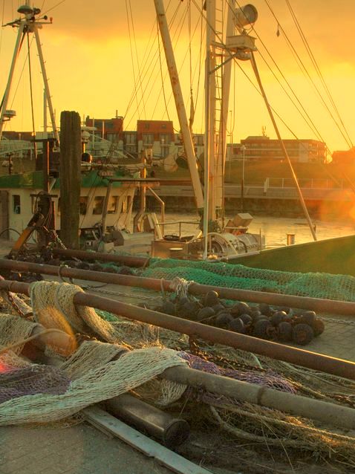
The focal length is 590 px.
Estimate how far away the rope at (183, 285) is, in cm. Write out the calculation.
Edge pixels: (171, 280), (190, 286)
Actual size ≈ 24.7 cm
Apparent size = sqrt((190 - 171)^2 + (286 - 280)^2) = 20 px
Depth = focal length * actual size / apparent size = 590 * 24.7 / 20 = 728.6 cm
